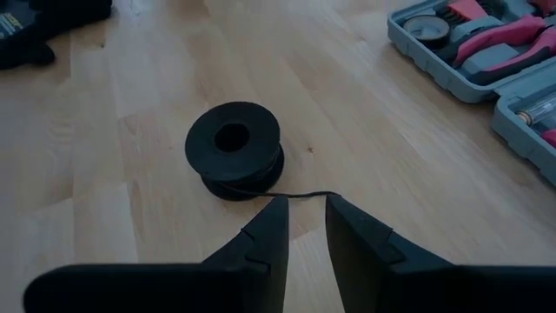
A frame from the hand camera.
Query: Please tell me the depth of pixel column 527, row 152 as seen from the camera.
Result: About 191 millimetres.
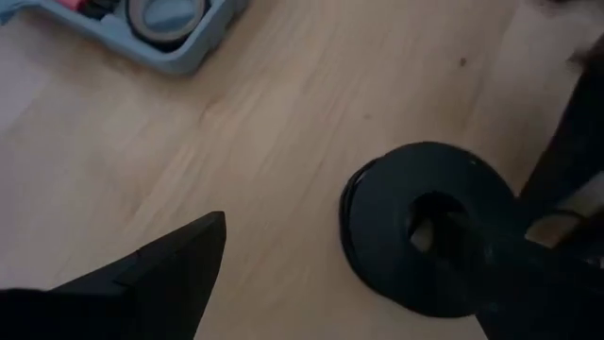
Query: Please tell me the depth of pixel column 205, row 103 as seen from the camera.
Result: About 173 millimetres.
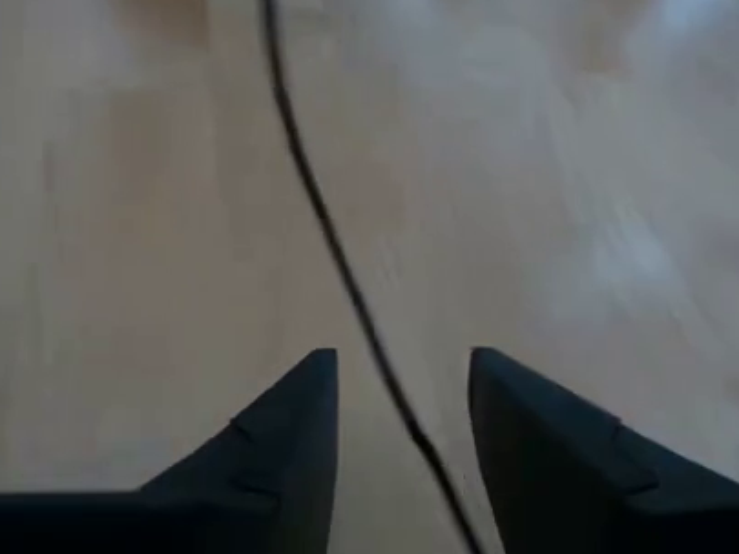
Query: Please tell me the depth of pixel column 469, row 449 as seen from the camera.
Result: About 127 millimetres.
